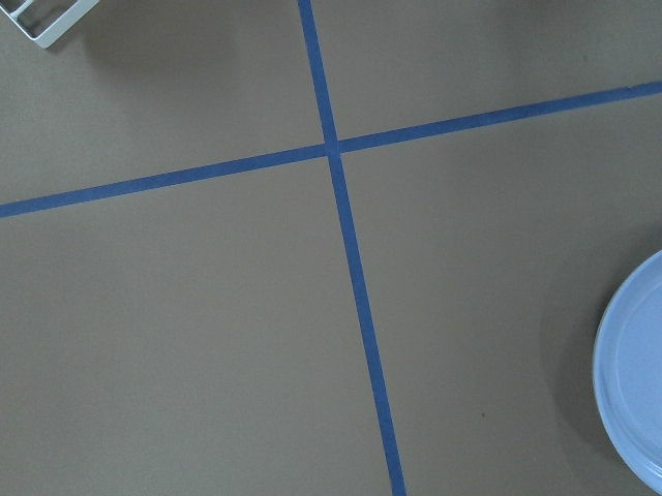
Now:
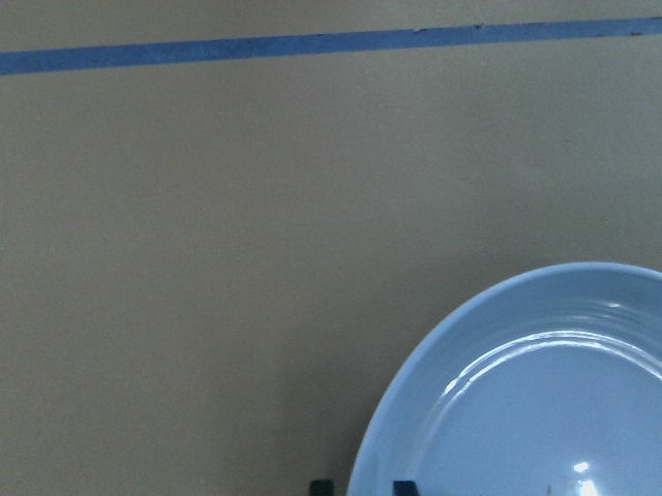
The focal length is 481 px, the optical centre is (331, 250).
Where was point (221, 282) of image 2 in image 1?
[530, 241]
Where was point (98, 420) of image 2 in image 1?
[481, 302]
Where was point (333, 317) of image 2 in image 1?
[584, 257]
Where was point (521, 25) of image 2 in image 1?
out of view
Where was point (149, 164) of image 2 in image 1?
[492, 183]
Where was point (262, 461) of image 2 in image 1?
[552, 322]
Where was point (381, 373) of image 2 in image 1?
[608, 284]
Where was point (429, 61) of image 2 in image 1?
[639, 110]
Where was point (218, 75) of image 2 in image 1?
[522, 131]
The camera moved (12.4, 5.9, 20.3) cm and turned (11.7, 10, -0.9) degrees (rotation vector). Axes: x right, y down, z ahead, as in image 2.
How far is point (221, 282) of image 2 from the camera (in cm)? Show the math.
In image 1: (530, 241)
Lens distortion: small
Without the rotation = (530, 241) rotated by (-11.7, -10, 0.9) degrees = (439, 341)
Parallax in x = 439 - 221 = 218 px
Pixels from centre = 439 - 331 = 108 px
Depth = (focal length · move right - pixels from centre · move ahead) / parallax = (481 · 12.4 - 108 · 20.3) / 218 = (5964.4 - 2192.4) / 218 = 3772 / 218 = 17.3 cm
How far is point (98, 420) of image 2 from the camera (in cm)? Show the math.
In image 1: (481, 302)
Lens distortion: small
Without the rotation = (481, 302) rotated by (-11.7, -10, 0.9) degrees = (395, 403)
Parallax in x = 395 - 98 = 297 px
Pixels from centre = 395 - 331 = 64 px
Depth = (focal length · move right - pixels from centre · move ahead) / parallax = (481 · 12.4 - 64 · 20.3) / 297 = (5964.4 - 1299.2) / 297 = 4665.2 / 297 = 15.7 cm
